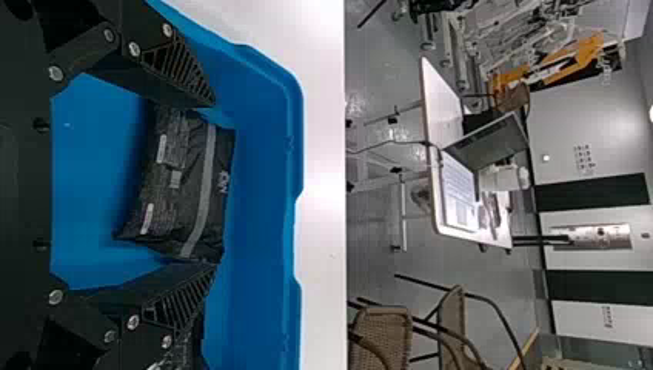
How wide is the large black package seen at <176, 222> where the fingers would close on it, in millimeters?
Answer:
roughly 73 mm
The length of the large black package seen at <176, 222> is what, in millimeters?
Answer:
roughly 119 mm
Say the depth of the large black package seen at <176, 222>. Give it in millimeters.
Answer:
roughly 275 mm
